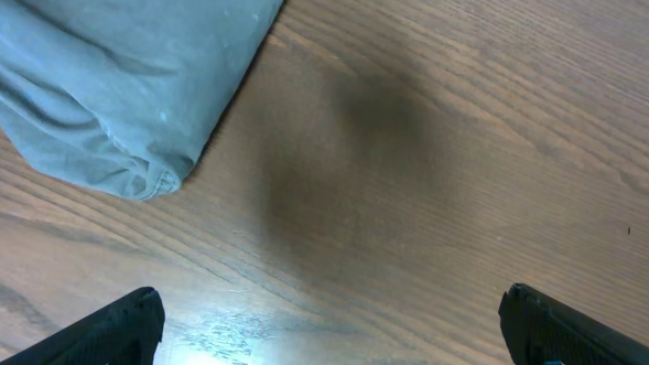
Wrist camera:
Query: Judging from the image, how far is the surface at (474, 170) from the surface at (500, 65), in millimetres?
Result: 101 millimeters.
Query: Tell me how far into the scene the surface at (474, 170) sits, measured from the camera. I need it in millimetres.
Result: 284 millimeters.
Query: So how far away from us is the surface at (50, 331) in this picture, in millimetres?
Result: 230 millimeters.
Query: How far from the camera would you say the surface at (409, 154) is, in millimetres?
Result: 280 millimeters.
